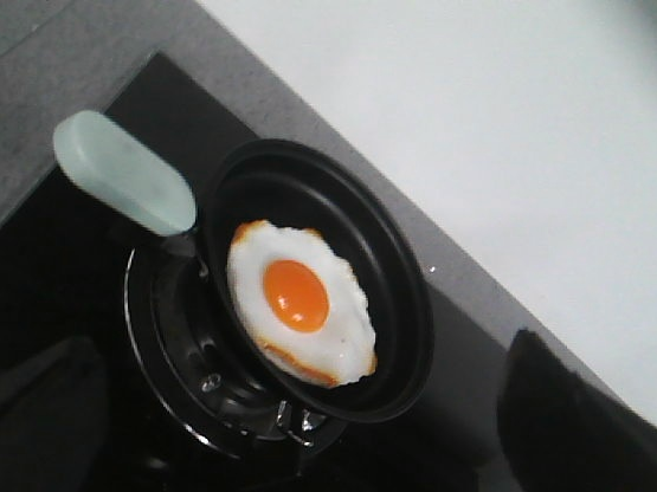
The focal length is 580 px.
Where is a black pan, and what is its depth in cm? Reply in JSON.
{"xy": [279, 182], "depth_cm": 35.0}
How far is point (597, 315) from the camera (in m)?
0.690
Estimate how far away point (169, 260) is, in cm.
33.0
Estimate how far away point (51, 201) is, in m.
0.314
